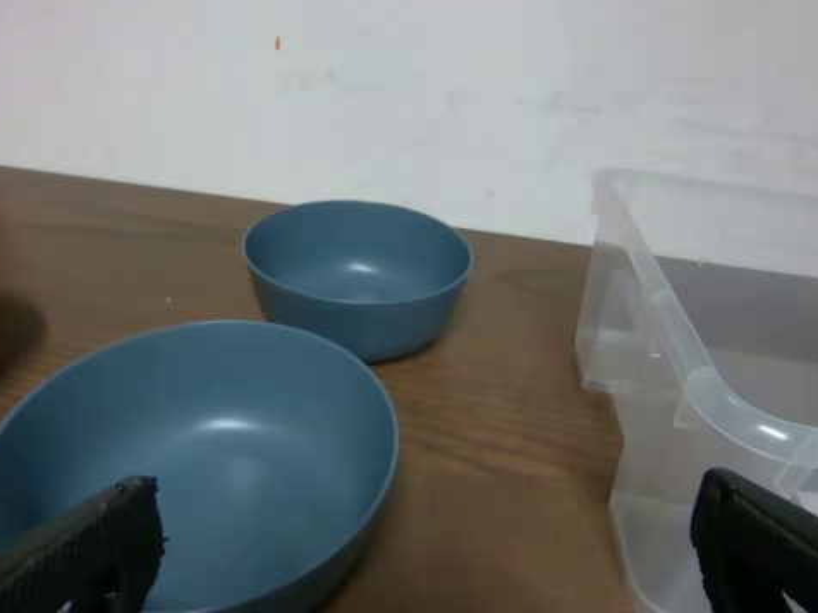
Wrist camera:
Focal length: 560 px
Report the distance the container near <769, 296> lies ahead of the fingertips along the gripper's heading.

Approximately 0.309 m

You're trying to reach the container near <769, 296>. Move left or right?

Right

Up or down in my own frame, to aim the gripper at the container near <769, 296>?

Down

